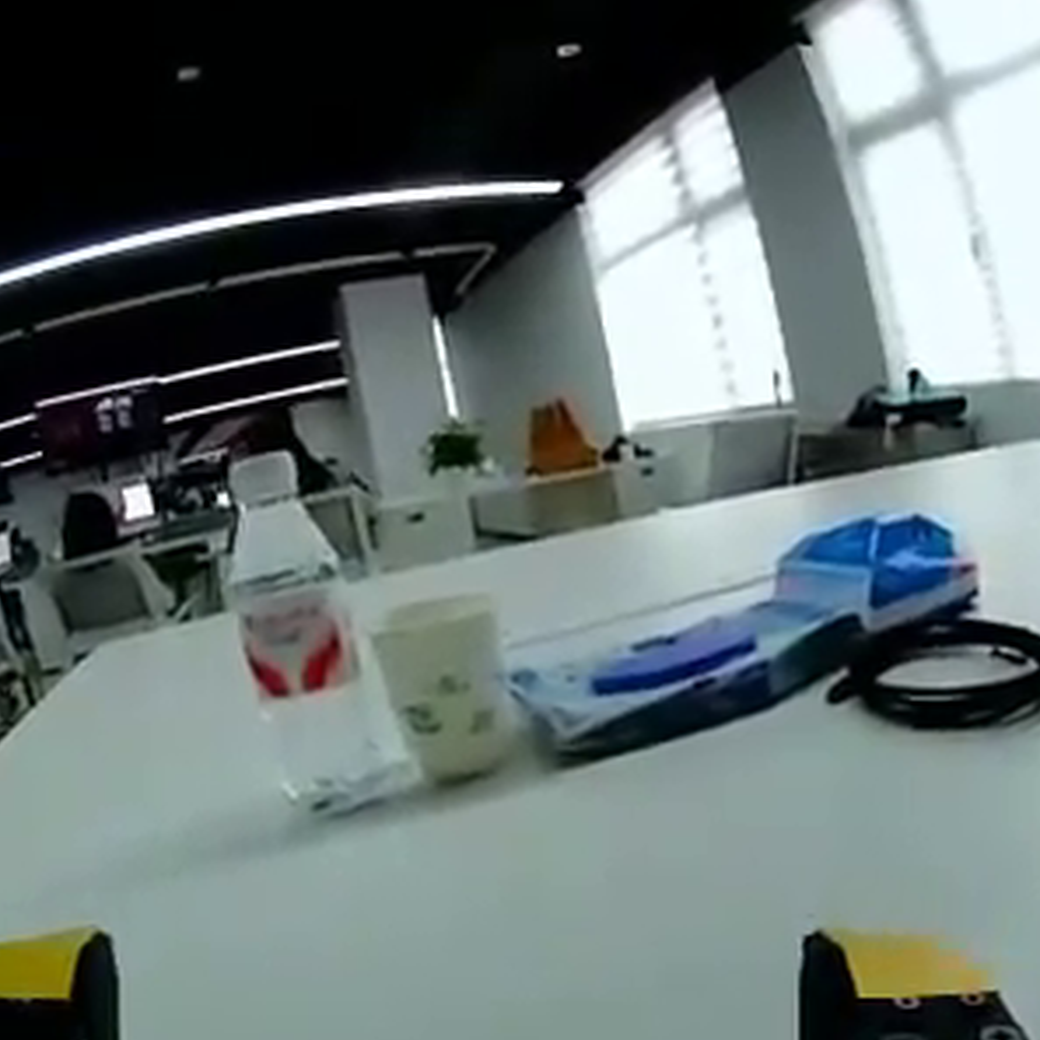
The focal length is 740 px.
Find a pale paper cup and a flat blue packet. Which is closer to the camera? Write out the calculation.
Pale paper cup: pixel (446, 695), depth ≈ 37.2 cm
Flat blue packet: pixel (674, 667), depth ≈ 42.2 cm
Compare the depths: 37.2 < 42.2
Closer: pale paper cup
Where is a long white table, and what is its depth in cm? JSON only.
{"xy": [527, 901], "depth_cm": 26.1}
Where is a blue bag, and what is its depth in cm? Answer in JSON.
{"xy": [877, 562], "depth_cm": 47.4}
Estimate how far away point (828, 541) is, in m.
0.51
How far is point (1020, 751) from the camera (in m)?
0.26
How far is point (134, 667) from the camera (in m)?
0.84
